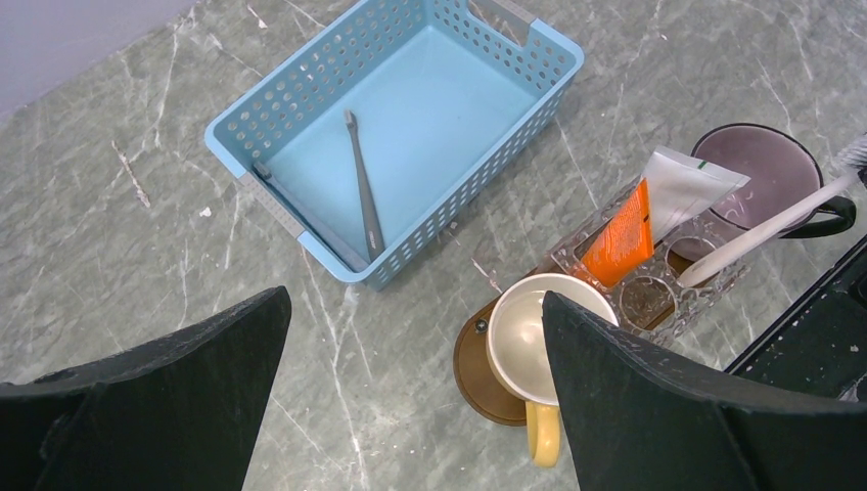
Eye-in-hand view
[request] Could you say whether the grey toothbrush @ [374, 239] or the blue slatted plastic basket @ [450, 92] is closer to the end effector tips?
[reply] The grey toothbrush.
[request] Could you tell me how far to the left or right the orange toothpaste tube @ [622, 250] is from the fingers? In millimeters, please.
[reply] 119 mm right.
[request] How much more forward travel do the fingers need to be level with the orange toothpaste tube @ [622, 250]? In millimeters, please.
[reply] ~86 mm.
